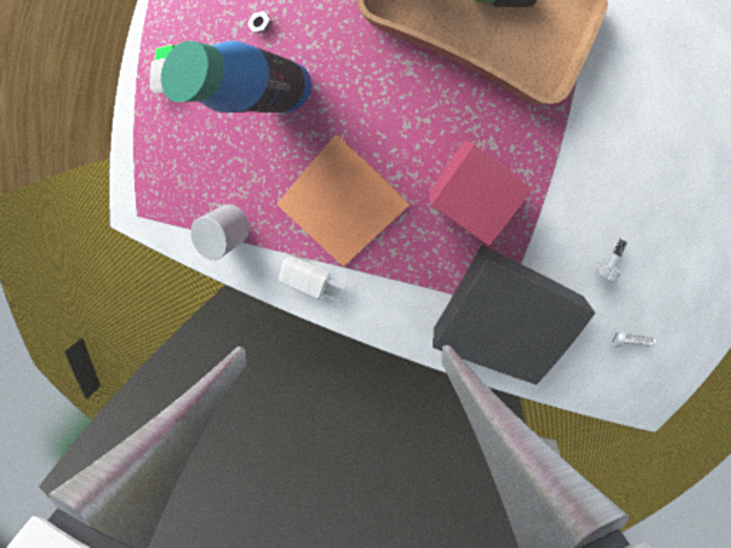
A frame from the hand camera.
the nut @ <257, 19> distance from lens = 18.1 centimeters.
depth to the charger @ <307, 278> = 26.6 centimeters.
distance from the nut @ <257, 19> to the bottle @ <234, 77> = 12.1 centimeters.
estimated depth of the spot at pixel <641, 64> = 14.2 centimeters.
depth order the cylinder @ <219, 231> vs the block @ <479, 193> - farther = The cylinder.
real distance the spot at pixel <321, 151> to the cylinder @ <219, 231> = 10.3 centimeters.
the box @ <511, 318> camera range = 23.0 centimeters.
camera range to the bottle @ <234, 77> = 12.4 centimeters.
